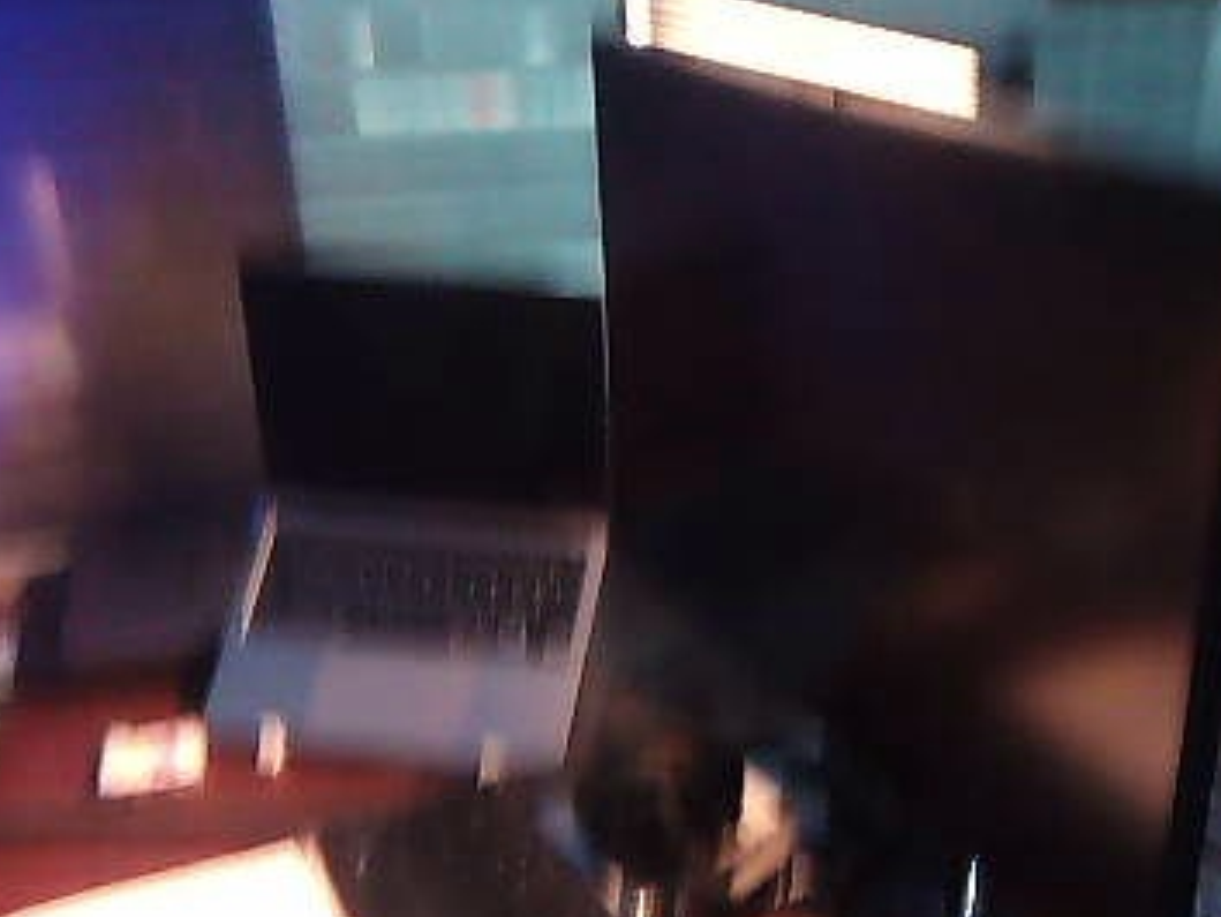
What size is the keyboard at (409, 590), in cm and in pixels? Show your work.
True size ≈ 27.4 cm
Opposite edges: (264, 578), (577, 605)
Apparent size = √((577 - 264)² + (605 - 578)²) = 314 px
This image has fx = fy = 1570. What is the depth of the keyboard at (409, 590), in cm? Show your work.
Depth = focal length · true size / apparent size = 1570 · 27.4 / 314 = 137.0 cm
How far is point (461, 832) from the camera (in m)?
1.15
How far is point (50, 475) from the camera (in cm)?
154.7
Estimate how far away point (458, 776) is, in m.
1.26
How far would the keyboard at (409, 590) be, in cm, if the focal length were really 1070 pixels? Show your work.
Depth = focal length · true size / apparent size = 1070 · 27.4 / 314 = 93.4 cm
